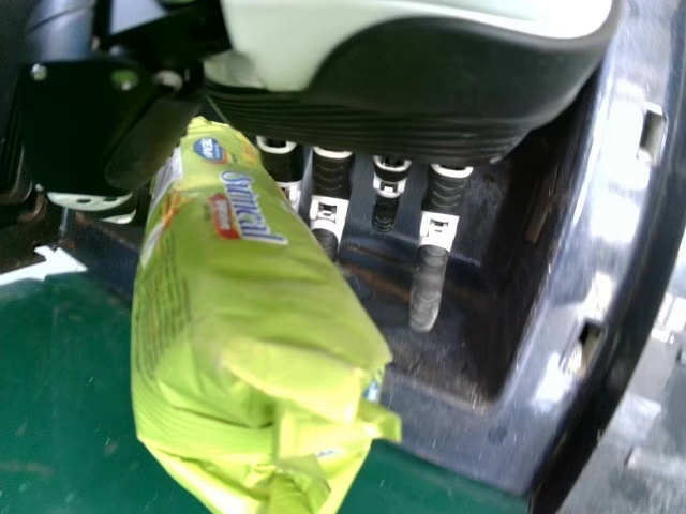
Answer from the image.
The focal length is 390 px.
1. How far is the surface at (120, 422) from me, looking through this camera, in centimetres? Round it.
15
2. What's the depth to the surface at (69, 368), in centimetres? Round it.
16
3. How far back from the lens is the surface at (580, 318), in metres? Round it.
0.15
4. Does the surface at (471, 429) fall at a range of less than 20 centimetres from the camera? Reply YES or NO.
YES
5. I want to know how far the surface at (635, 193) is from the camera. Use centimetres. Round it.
14
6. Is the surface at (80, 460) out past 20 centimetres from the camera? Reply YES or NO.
NO
